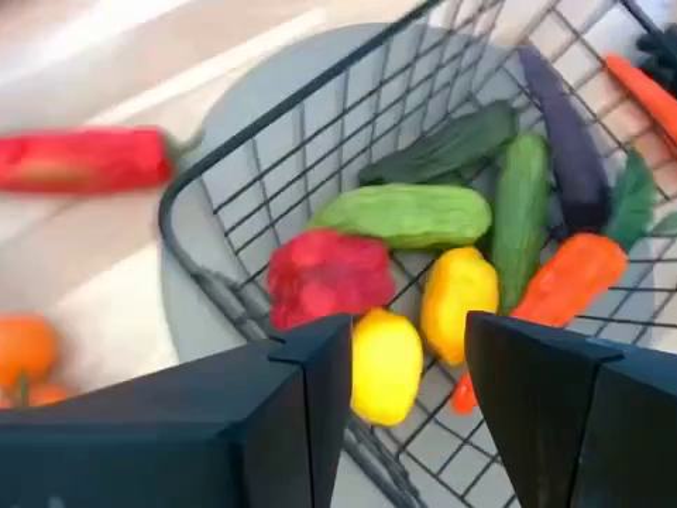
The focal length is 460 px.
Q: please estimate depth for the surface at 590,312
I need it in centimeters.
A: It's 35 centimeters away.
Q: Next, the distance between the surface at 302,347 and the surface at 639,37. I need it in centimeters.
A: ~51 centimeters
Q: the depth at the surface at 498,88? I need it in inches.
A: I'd say 15 inches.
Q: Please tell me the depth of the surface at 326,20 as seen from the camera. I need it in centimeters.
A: Estimated at 36 centimeters.
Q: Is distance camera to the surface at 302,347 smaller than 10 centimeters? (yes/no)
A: Yes
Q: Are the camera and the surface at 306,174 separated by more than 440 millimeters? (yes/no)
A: No
